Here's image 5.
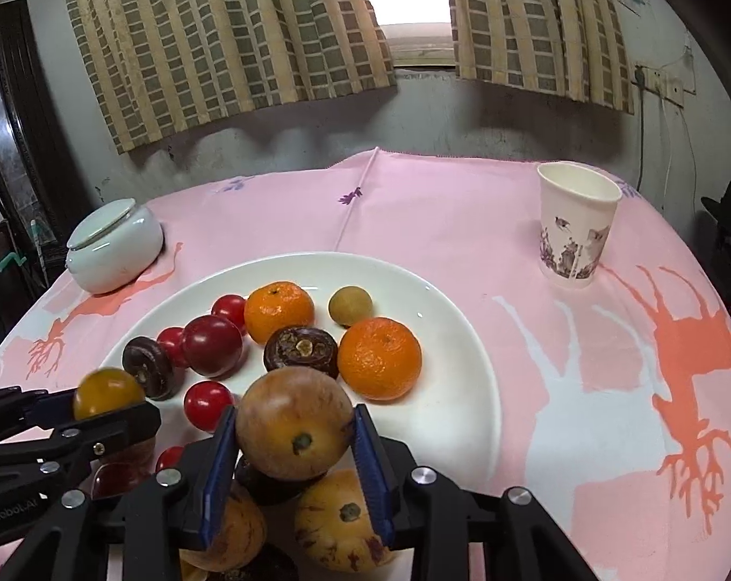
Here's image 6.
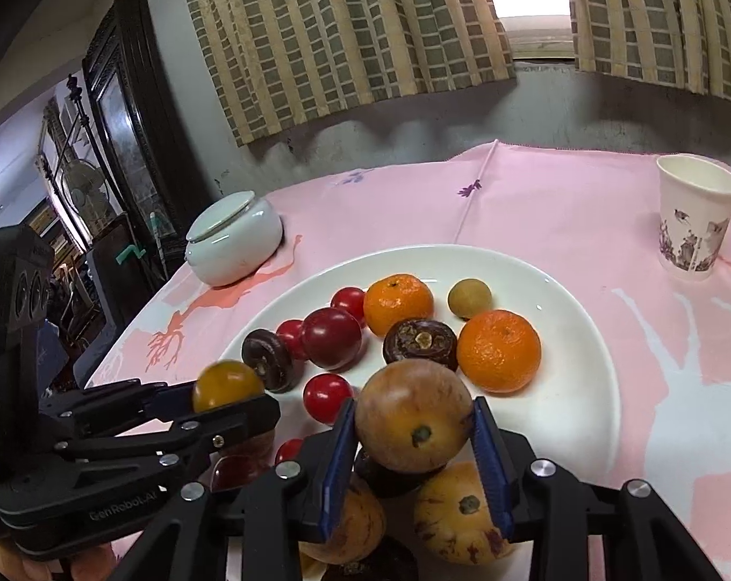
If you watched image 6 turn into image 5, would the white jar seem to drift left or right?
left

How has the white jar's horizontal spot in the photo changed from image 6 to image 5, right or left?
left

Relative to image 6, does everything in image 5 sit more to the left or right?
left

